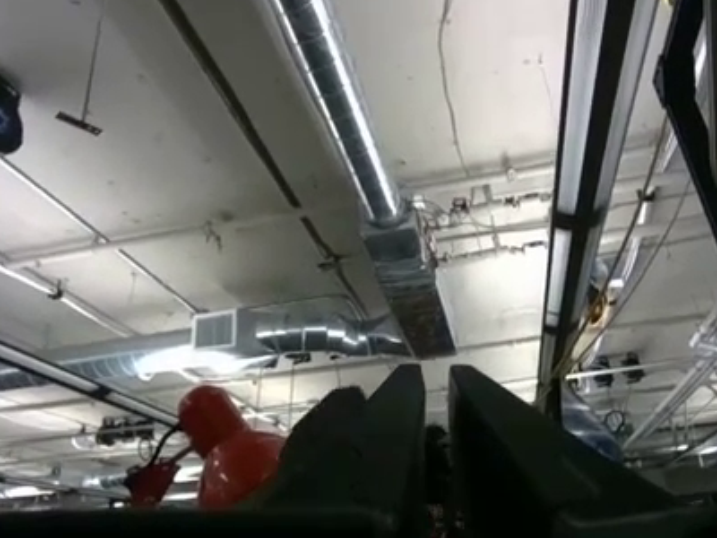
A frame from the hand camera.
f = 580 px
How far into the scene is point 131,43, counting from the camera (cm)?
239.7 centimeters
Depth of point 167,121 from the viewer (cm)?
279.7 centimeters
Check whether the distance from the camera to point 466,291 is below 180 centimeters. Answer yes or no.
No
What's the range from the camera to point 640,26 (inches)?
58.0 inches
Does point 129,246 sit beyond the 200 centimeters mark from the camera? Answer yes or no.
Yes
